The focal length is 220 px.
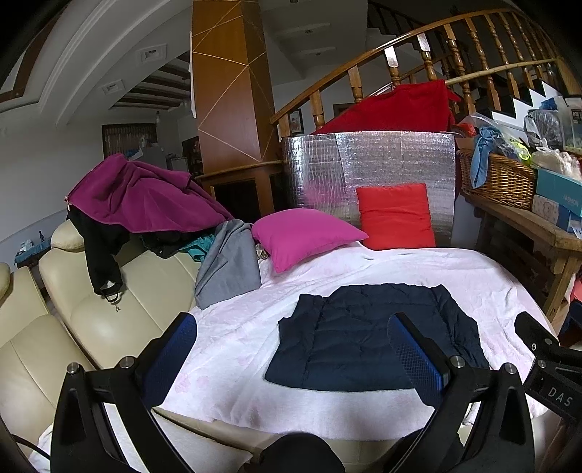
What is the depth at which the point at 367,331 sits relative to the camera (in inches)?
17.58

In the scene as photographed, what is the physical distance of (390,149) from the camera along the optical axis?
103.1cm

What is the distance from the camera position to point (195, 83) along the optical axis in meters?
0.939

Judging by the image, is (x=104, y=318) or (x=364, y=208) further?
(x=364, y=208)

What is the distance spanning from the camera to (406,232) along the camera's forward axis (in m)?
0.980

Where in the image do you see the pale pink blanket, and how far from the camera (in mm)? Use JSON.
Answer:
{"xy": [233, 335], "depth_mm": 574}

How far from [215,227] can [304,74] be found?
409.4 cm

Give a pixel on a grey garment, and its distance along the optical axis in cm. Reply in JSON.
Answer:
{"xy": [229, 262], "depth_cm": 84.4}

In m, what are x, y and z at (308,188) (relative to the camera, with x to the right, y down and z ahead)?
(0.103, -0.343, 1.244)

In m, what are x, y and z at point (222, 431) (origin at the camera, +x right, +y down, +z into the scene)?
(-0.140, 0.375, 0.328)

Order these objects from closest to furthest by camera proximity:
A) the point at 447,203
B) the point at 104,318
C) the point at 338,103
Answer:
the point at 104,318
the point at 447,203
the point at 338,103

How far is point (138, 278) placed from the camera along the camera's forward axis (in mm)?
597

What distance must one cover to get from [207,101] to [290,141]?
1.750 ft

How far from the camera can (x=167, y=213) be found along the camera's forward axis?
2.208 feet

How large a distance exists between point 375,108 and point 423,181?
48.0 cm

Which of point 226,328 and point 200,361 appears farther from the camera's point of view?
point 226,328

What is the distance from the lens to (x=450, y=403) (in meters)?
0.042

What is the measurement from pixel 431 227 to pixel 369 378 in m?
0.986

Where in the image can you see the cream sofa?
(91, 320)

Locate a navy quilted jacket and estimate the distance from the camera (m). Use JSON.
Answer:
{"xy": [367, 338], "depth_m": 0.423}

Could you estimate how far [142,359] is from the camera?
66mm
